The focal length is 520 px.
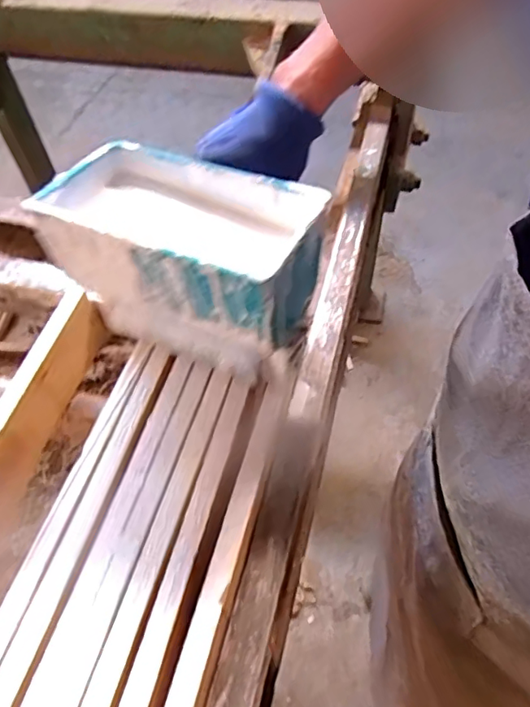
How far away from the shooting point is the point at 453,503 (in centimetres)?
39.5

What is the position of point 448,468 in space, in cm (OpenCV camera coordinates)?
(13.8, 8.7, 39.6)

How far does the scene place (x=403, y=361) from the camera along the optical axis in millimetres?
1541

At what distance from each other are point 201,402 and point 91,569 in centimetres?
14.8

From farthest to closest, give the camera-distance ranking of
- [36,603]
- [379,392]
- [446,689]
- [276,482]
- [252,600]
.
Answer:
[379,392], [446,689], [276,482], [252,600], [36,603]

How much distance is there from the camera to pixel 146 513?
0.389 m

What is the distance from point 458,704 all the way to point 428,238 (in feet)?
5.350

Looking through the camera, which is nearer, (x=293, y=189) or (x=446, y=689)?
(x=293, y=189)

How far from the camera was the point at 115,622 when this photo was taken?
0.346 meters

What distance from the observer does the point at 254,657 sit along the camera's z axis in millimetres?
373

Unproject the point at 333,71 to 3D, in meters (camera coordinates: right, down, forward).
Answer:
(0.051, -0.209, 0.390)

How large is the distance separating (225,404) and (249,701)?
0.210 meters

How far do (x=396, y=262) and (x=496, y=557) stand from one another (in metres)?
1.560

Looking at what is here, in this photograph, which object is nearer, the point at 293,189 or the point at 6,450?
the point at 293,189

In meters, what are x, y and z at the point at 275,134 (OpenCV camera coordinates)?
(0.008, -0.164, 0.393)

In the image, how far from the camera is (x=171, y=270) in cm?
33.1

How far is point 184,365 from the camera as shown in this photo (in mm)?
456

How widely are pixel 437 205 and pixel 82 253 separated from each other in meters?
1.802

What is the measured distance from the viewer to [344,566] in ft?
3.999

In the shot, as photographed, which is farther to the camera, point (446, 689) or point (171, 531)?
point (446, 689)

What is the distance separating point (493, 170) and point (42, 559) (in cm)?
207.4

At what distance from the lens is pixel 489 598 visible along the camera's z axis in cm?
37.6

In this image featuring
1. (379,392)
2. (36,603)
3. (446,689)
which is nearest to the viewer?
(36,603)
